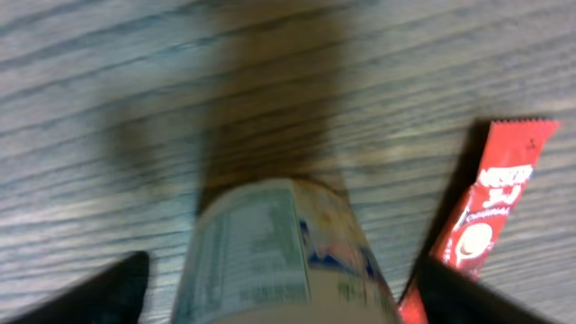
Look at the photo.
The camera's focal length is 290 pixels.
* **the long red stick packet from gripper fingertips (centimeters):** 9
